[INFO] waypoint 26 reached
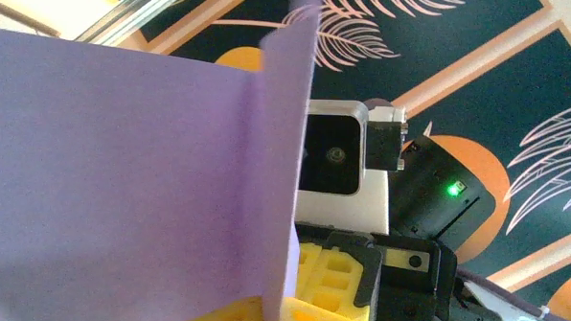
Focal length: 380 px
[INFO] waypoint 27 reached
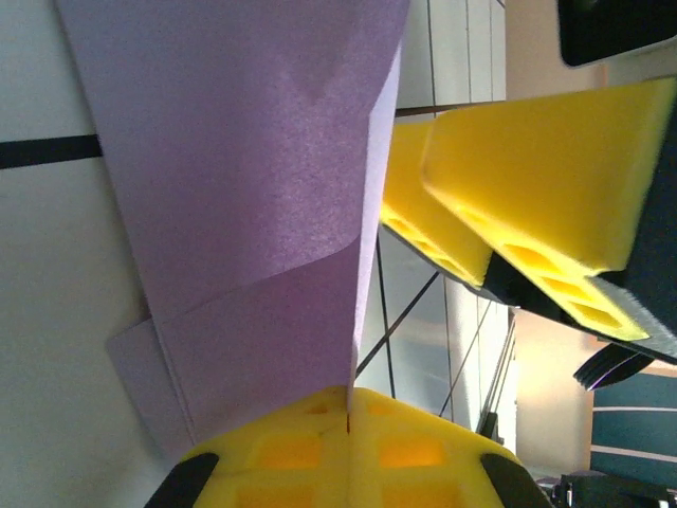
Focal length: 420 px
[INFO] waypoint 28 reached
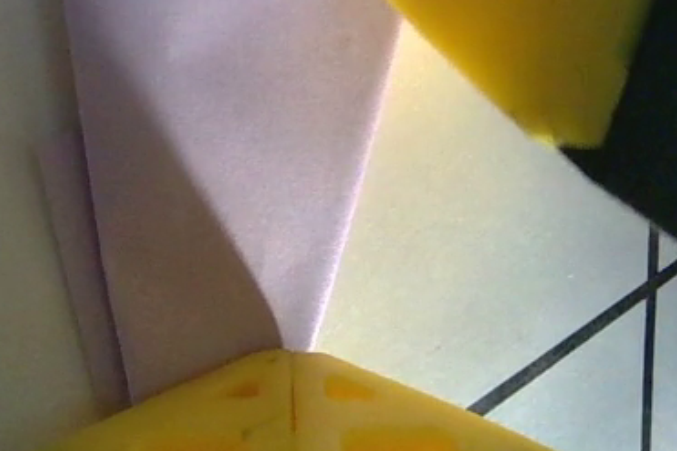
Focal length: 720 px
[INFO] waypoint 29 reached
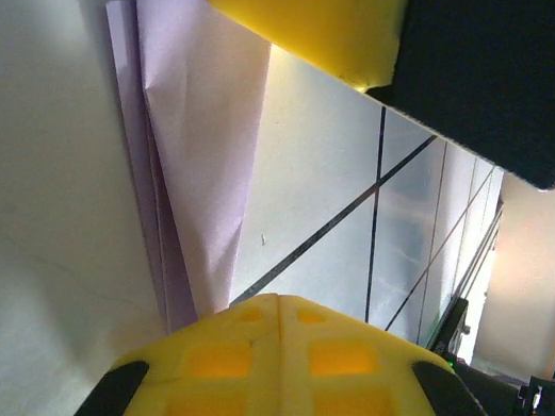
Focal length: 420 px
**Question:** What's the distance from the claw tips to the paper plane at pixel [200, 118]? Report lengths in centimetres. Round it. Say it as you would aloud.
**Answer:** Five centimetres.

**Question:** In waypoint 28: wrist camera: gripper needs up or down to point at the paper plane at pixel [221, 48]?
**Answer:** Up.

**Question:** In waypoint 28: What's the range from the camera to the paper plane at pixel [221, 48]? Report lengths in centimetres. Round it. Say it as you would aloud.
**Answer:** Eight centimetres.

